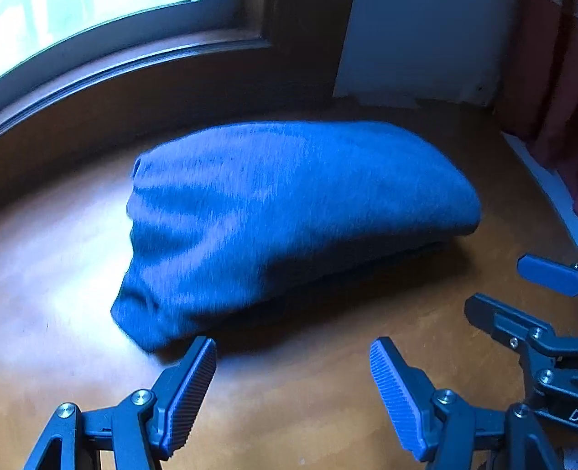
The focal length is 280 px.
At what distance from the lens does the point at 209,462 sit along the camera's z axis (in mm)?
142

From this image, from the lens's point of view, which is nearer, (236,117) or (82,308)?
(82,308)

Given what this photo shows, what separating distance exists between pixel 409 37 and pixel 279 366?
0.492 meters

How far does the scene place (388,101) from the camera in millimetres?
430

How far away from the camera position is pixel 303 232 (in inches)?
6.01

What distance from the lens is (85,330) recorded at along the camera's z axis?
17.8 centimetres

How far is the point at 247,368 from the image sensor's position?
185 millimetres

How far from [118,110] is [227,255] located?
0.285m

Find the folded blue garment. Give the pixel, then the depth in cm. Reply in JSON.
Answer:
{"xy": [288, 226], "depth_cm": 15.1}

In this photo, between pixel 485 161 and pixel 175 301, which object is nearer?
pixel 175 301

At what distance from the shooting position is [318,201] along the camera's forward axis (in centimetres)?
15.7

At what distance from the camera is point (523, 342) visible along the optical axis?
8.0 centimetres

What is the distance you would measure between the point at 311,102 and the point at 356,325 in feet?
1.066

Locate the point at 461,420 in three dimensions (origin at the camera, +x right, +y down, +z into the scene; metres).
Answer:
(0.049, 0.050, 0.055)

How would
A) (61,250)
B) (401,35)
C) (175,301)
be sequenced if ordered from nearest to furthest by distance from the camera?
(175,301) < (61,250) < (401,35)

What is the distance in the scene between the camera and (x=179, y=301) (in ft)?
0.483

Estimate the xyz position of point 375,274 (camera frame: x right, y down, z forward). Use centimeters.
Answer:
(7.7, 3.4, 23.9)

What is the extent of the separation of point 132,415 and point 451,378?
0.239m
